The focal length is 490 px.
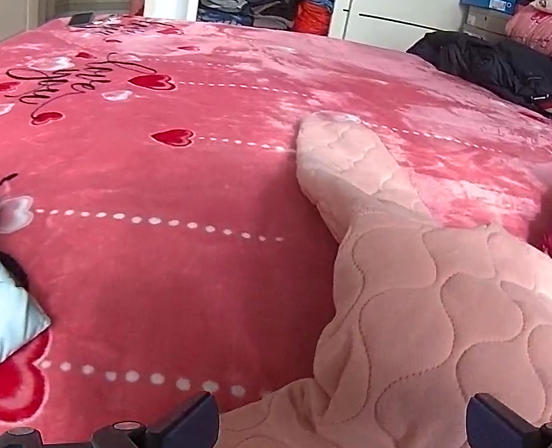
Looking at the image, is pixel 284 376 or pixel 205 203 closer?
pixel 284 376

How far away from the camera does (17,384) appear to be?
255 millimetres

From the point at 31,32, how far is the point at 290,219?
3.494 ft

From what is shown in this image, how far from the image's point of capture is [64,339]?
0.29 metres

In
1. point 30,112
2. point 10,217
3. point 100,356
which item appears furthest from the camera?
point 30,112

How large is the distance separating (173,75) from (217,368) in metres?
0.62

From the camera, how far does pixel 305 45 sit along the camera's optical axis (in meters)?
1.26

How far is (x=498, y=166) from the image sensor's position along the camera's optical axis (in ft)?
2.19

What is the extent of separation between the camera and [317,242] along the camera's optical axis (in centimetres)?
42.3

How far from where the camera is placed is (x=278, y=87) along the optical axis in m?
0.80

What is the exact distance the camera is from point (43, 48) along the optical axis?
0.94 metres

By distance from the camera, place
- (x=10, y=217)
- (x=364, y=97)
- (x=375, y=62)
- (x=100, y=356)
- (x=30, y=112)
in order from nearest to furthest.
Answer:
(x=100, y=356)
(x=10, y=217)
(x=30, y=112)
(x=364, y=97)
(x=375, y=62)

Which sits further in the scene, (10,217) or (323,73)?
(323,73)

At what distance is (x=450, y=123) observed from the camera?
79.3cm

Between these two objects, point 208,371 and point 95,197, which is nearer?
point 208,371

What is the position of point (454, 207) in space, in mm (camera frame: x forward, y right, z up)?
(529, 198, 21)

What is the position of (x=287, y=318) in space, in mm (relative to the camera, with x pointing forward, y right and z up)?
(337, 7, -65)

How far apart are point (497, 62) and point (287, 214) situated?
3.349ft

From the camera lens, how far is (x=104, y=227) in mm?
398

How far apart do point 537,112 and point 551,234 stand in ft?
2.65

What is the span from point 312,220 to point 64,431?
287mm

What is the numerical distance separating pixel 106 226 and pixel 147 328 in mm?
127

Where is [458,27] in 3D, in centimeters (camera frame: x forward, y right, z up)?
(233.8, 92.1, 106.7)
